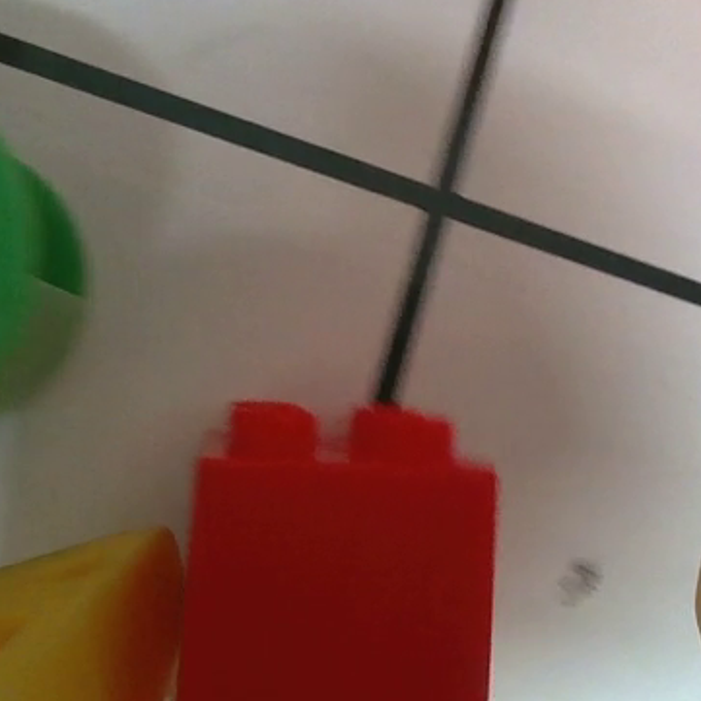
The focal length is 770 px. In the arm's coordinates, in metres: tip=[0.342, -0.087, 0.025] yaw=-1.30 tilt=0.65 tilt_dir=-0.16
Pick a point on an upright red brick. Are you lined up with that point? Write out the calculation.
Upright red brick: at (340, 579)
Where the gripper would land if lowered straight down: (440, 569)
Offset right in the image ≈ -0.014 m
Offset up in the image ≈ 0.003 m
Image right, in the arm's axes = (cos(yaw), sin(yaw)) = (cos(-1.30), sin(-1.30)) = (0.267, -0.964)
Image up, in the arm's axes = (-sin(yaw), cos(yaw)) = (0.964, 0.267)
Move = offset right * image right + offset up * image up = -0.014 * (0.267, -0.964) + 0.003 * (0.964, 0.267) = (-0.001, 0.014) m
Goal = tip + move = (0.342, -0.087) + (-0.001, 0.014) = (0.341, -0.073) m
Distance to move = sqrt((-0.001)^2 + 0.014^2) = 0.014 m
Lined up (within 0.02 m)? 0.014 < 0.02, so yes
